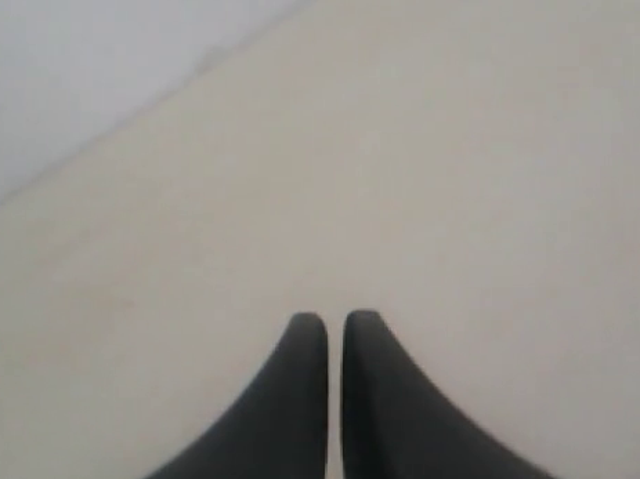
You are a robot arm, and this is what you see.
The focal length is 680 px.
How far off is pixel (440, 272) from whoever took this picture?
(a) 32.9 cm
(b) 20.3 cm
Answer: a
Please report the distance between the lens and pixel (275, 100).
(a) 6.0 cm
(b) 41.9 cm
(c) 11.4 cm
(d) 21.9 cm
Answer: b
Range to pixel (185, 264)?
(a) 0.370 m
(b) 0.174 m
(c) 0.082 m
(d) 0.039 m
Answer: a
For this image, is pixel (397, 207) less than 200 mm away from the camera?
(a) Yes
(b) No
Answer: b
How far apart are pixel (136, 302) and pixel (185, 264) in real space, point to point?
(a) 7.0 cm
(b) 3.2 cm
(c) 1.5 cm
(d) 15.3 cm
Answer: b
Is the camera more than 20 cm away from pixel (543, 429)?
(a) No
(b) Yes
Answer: b
